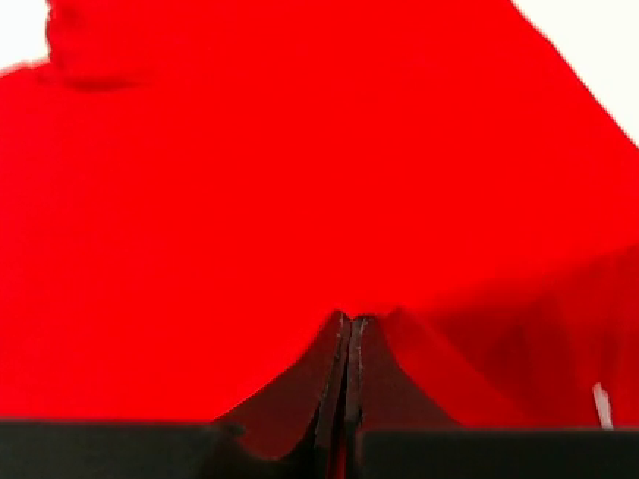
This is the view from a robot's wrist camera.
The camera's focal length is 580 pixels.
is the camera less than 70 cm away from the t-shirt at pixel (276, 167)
yes
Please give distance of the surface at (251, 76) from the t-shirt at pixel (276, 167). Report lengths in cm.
4.6
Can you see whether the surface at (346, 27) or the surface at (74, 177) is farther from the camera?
surface at (74, 177)
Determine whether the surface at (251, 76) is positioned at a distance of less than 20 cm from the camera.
no
